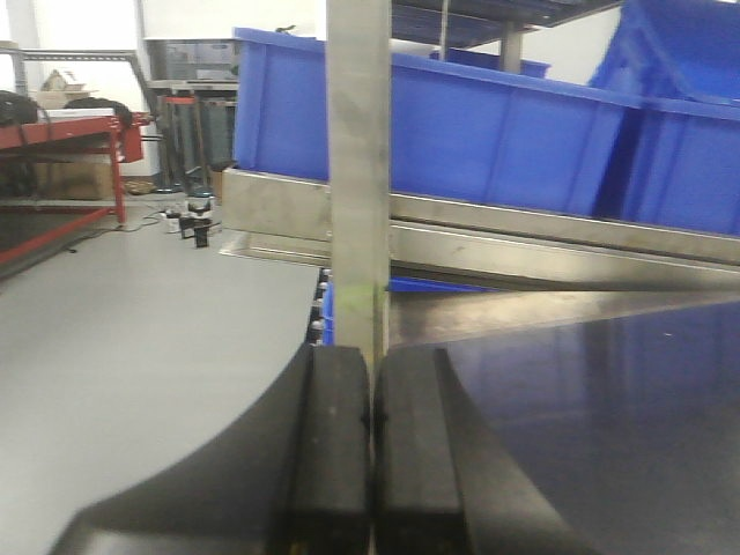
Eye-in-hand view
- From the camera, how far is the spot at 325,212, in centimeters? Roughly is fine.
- About 66 centimeters from the camera.
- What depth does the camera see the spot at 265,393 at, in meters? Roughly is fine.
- I'd say 0.10 meters.
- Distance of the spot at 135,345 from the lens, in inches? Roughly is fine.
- 92 inches, roughly.
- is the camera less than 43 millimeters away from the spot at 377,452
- no
